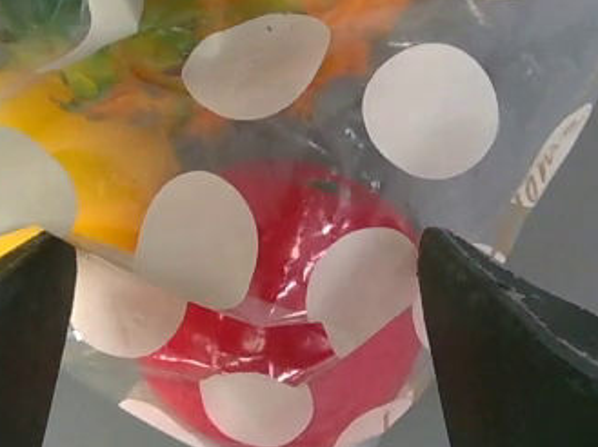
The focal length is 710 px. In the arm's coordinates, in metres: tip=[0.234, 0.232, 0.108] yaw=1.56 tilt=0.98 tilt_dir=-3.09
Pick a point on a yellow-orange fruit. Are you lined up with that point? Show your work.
Yellow-orange fruit: pixel (119, 171)
Spot straight below the gripper: (245, 244)
Gap right in the image ≈ -0.021 m
Gap up in the image ≈ 0.014 m
Image right, in the arm's axes = (cos(yaw), sin(yaw)) = (cos(1.56), sin(1.56)) = (0.011, 1.000)
Image up, in the arm's axes = (-sin(yaw), cos(yaw)) = (-1.000, 0.011)
Move = gap right × image right + gap up × image up = -0.021 × (0.011, 1.000) + 0.014 × (-1.000, 0.011) = (-0.014, -0.021) m
Goal = tip + move = (0.234, 0.232) + (-0.014, -0.021) = (0.220, 0.211) m
Length of the move = √((-0.014)² + (-0.021)²) = 0.025 m
Lined up (within 0.02 m)? 0.025 ≥ 0.02, so no
